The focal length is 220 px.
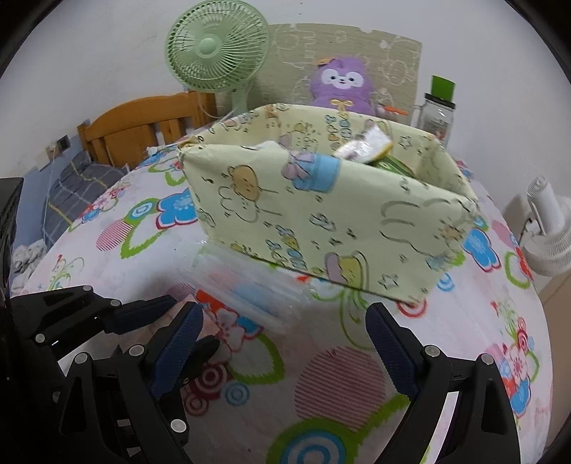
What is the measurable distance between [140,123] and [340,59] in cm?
71.7

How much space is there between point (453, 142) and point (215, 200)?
620mm

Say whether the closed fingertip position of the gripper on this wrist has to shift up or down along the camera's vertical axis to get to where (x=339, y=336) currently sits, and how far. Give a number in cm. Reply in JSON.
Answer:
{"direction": "down", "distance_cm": 2.5}

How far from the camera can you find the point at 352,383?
0.11 meters

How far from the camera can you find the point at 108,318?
0.10 meters

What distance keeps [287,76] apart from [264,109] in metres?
0.37

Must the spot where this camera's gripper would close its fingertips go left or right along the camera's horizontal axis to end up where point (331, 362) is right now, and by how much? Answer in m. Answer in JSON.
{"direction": "right", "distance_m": 0.029}

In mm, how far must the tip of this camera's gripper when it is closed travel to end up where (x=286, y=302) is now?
27

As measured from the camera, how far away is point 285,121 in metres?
0.23

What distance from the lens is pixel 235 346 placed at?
5.22 inches

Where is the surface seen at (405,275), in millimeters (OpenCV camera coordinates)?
(79, 20, 126)

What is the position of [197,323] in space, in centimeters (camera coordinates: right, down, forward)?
(-4.5, 4.1, 10.2)

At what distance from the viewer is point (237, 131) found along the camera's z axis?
0.18m

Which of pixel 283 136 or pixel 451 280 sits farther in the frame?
pixel 283 136

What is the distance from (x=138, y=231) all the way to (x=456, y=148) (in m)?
0.71

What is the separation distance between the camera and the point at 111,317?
99 mm

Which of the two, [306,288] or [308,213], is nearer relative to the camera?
[308,213]

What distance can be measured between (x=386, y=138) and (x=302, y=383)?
0.604ft

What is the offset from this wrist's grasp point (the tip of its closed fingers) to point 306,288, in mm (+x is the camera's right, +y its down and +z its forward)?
(16, -3, 34)

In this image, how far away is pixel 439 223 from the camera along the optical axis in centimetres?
9.2

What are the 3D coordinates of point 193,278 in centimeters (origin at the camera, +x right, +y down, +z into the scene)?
(-7.5, 2.8, 17.1)

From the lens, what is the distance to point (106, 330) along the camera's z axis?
0.10m

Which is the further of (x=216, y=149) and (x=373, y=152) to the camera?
(x=373, y=152)

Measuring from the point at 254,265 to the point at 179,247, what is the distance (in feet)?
0.26

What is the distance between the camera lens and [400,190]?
9.1 cm

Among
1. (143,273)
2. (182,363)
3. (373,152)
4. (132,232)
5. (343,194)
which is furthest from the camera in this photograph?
(132,232)

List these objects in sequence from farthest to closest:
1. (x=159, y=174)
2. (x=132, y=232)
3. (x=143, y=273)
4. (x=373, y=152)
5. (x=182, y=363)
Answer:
(x=159, y=174)
(x=132, y=232)
(x=143, y=273)
(x=373, y=152)
(x=182, y=363)
